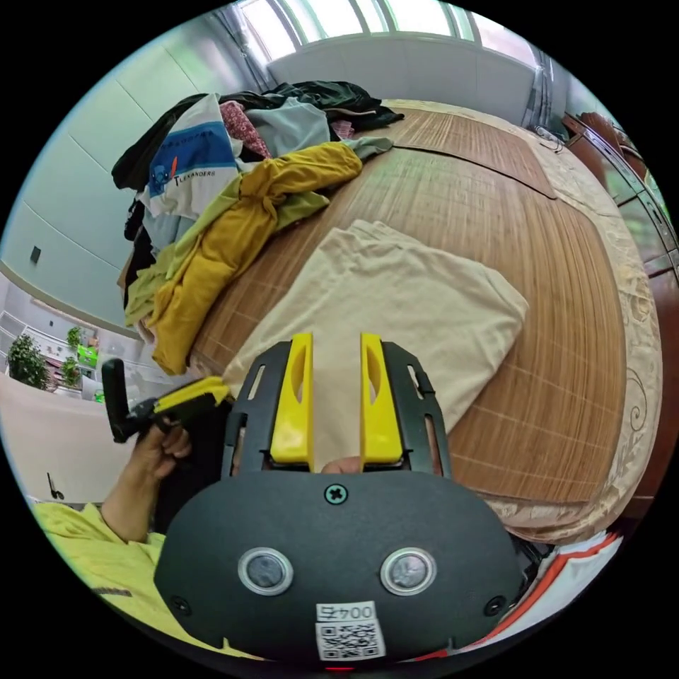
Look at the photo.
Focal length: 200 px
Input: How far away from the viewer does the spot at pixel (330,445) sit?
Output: It's 26.8cm away.
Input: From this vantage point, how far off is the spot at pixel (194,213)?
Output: The spot at pixel (194,213) sits about 44.6cm away.
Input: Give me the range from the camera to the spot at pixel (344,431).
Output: It's 27.0cm away.
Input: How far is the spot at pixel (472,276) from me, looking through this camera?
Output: The camera is 28.2cm from the spot at pixel (472,276).
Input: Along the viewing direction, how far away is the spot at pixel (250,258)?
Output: Maybe 42.9cm.
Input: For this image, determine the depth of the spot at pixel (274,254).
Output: Looks like 43.0cm.
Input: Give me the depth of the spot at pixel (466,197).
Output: Around 34.9cm.
